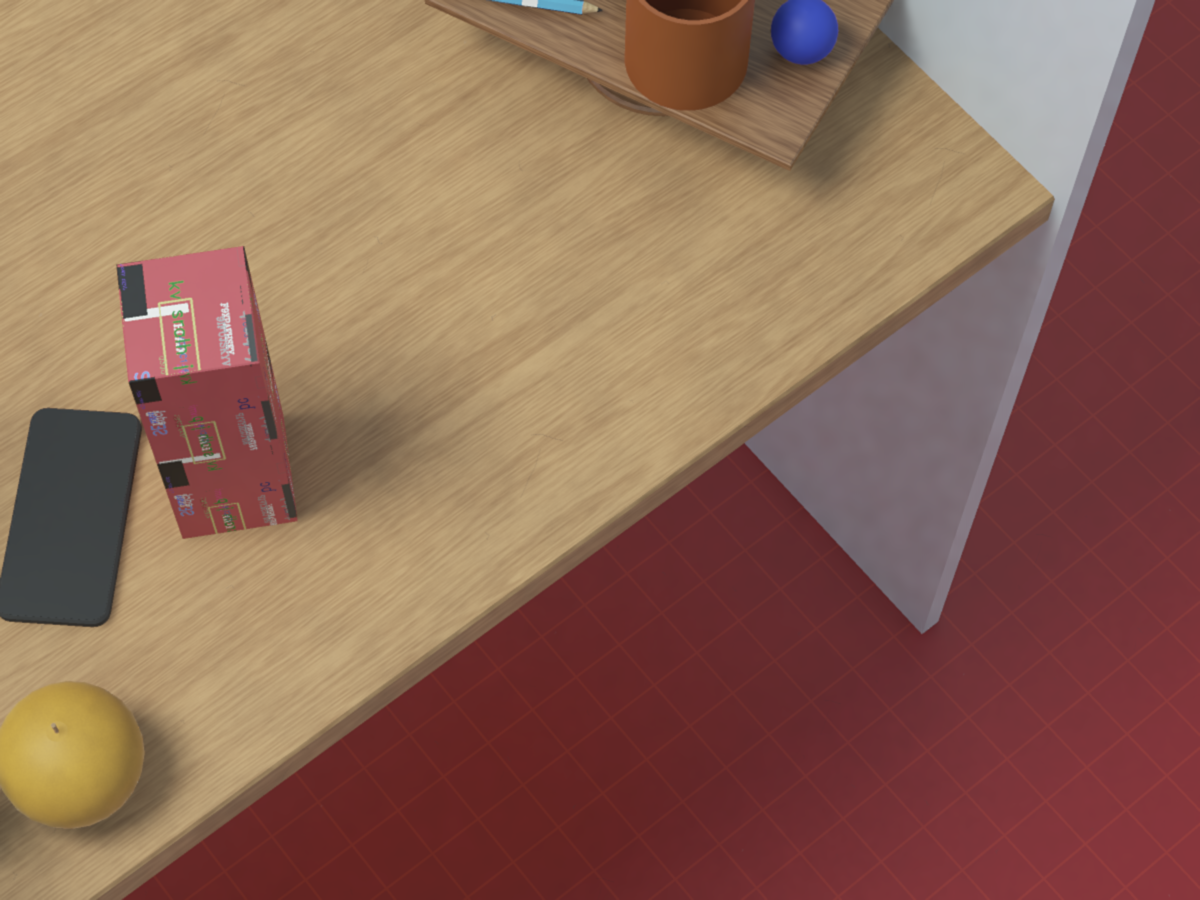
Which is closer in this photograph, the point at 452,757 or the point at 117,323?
the point at 117,323

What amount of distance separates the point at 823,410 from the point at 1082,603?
0.338 metres

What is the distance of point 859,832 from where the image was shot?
2163mm

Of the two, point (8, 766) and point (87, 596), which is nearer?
point (8, 766)

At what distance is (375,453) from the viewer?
1.506 metres

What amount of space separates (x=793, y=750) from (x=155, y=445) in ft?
3.191

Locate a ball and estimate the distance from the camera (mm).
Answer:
(804, 30), 1527 mm

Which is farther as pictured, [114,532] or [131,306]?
[114,532]

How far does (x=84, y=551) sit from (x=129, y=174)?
27.4 centimetres

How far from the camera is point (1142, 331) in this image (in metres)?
2.394

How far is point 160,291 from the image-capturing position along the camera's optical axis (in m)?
1.322

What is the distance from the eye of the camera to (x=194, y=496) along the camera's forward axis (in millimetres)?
1430

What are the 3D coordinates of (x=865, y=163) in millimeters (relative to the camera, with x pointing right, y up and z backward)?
(175, 189, -1605)

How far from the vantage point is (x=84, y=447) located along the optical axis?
149.7cm

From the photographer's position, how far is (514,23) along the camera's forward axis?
5.165ft

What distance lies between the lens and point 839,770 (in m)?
2.189

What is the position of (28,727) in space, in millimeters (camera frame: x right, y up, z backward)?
(-316, -153, -1346)

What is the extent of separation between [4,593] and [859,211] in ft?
1.945
